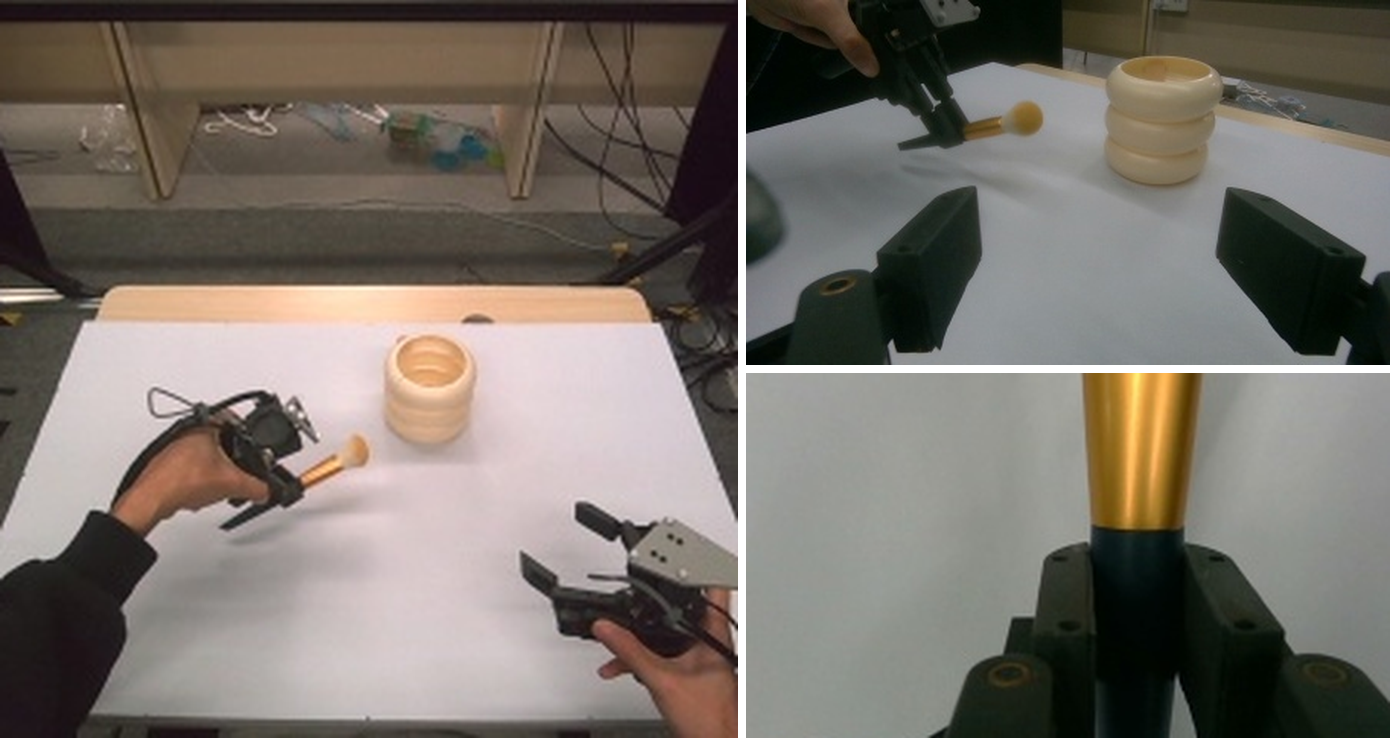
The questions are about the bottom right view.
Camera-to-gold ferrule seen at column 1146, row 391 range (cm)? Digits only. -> 8
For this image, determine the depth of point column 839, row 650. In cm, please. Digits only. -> 15
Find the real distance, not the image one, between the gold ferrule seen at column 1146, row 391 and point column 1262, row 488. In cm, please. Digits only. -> 8
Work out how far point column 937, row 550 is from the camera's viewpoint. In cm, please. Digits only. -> 15
